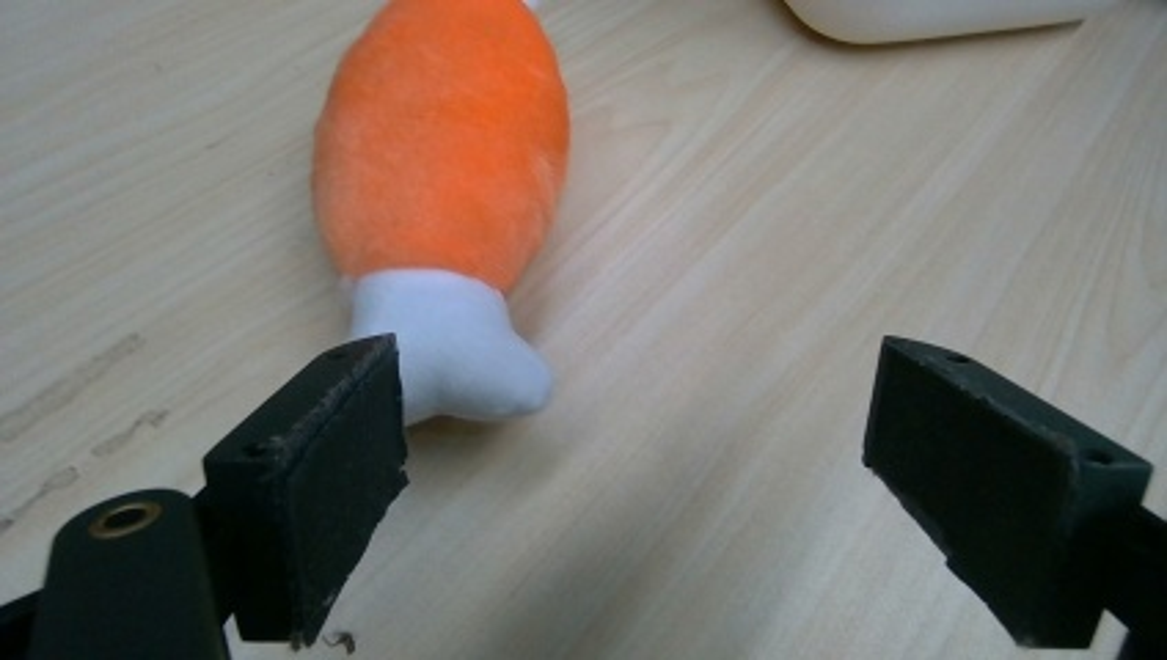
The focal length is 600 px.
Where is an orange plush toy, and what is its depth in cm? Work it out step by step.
Pixel: (439, 166)
Endpoints: (317, 211), (551, 211)
Apparent size = 551 − 317 = 234 px
Actual size ≈ 6.1 cm
Distance from the camera = focal length × actual size ÷ apparent size = 600 × 6.1 ÷ 234 = 15.6 cm
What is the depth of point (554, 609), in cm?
14.2
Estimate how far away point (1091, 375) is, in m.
0.18
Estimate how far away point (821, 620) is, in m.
0.14
